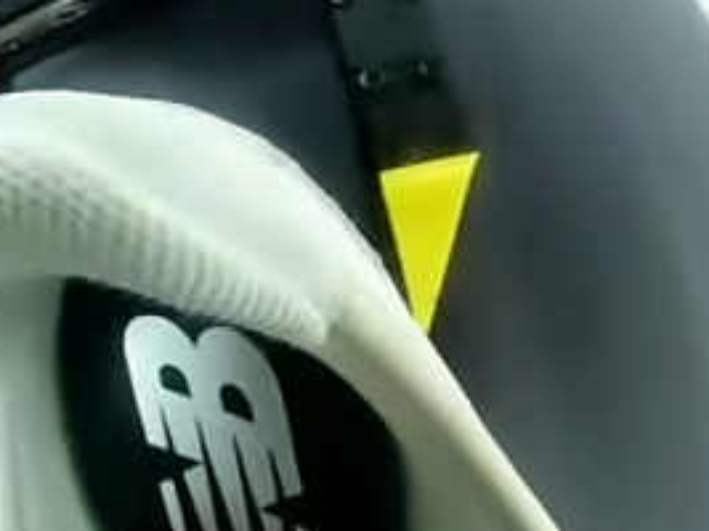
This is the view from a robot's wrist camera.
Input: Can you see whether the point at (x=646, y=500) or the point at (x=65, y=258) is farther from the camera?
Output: The point at (x=646, y=500)
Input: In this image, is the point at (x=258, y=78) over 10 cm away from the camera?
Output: Yes
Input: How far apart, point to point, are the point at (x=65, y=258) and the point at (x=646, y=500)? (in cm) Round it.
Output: Approx. 16 cm
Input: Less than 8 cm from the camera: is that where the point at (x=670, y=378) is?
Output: No
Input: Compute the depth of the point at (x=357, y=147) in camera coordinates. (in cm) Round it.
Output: Approx. 16 cm
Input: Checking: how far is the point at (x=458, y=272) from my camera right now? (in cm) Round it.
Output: Approx. 15 cm
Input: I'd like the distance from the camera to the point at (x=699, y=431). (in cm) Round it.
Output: Approx. 14 cm
